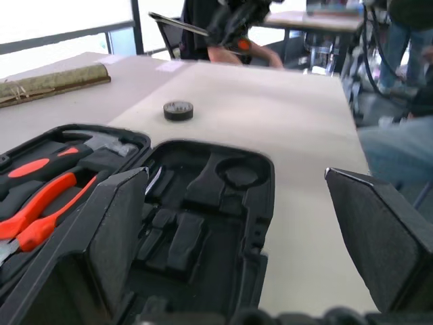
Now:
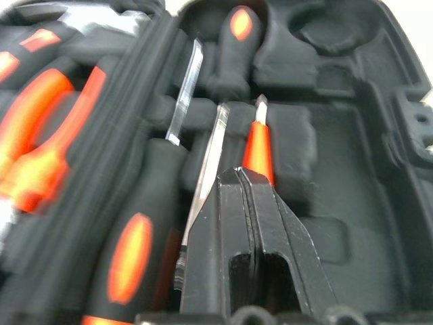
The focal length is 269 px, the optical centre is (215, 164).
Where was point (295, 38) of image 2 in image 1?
[217, 175]
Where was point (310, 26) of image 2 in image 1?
[231, 169]
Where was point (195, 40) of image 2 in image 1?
[160, 167]
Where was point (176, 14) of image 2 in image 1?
[152, 149]
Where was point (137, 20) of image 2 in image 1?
[131, 150]
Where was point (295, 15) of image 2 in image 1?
[223, 161]
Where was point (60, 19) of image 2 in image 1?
[86, 142]
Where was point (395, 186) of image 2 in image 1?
[238, 269]
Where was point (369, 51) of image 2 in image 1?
[256, 190]
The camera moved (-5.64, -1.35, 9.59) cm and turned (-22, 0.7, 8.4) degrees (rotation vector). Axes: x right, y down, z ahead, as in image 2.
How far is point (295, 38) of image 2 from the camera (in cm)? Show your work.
Match in image 1: (217, 175)
Lens distortion: small
With the camera's turn undone = (217, 175) rotated by (22, -0.7, -8.4) degrees = (207, 68)
Disparity in x = 207 - 295 = -88 px
Pixels from centre = 207 - 215 = -8 px
Depth = (focal length * move right - pixels from centre * move ahead) / disparity = (269 * (-5.64) - (-8) * 9.59) / (-88) = (-1517.16 - (-76.72)) / (-88) = -1440.44 / (-88) = 16.4 cm
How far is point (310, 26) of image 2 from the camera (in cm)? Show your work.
Match in image 1: (231, 169)
Lens distortion: small
With the camera's turn undone = (231, 169) rotated by (22, -0.7, -8.4) degrees = (221, 59)
Disparity in x = 221 - 310 = -89 px
Pixels from centre = 221 - 215 = 6 px
Depth = (focal length * move right - pixels from centre * move ahead) / disparity = (269 * (-5.64) - 6 * 9.59) / (-89) = (-1517.16 - 57.54) / (-89) = -1574.7 / (-89) = 17.7 cm
